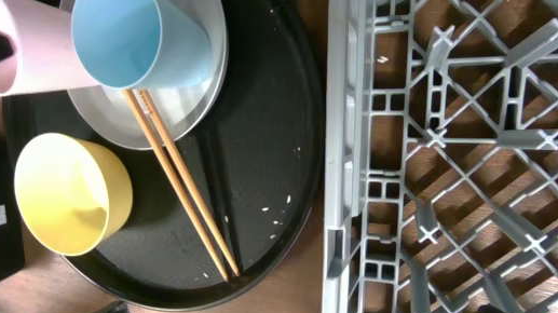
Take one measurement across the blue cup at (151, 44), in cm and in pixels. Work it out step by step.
Actual size ≈ 10.0 cm
Edge pixels: (73, 44), (209, 44)
Size in the image = 209 - 73 = 136 px
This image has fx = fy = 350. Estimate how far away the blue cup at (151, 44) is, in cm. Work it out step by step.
Depth = focal length * actual size / size in the image = 350 * 10.0 / 136 = 25.7 cm
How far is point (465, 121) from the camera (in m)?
0.254
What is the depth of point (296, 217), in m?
0.306
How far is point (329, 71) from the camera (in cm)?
19.1
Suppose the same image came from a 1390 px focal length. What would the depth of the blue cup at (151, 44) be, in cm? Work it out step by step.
Depth = focal length * actual size / size in the image = 1390 * 10.0 / 136 = 102.2 cm
